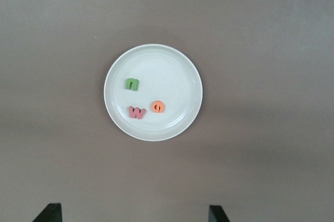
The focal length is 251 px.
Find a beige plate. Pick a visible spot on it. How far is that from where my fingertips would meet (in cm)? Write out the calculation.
Where the fingertips would meet: pixel (137, 210), depth ~ 16.4 cm
Beige plate: pixel (165, 67), depth ~ 50.6 cm
Forward = object depth - fingertip depth = 50.6 - 16.4 = 34.2 cm
Right of the fingertips ~ 3.4 cm
Down from the fingertips ~ -16.4 cm
Straight-line distance = sqrt(forward**2 + right**2 + down**2) = sqrt(34.2**2 + 3.4**2 + (-16.4)**2) = 38.1 cm
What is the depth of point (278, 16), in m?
0.478
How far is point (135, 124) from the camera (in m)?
0.540
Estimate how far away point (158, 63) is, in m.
0.503
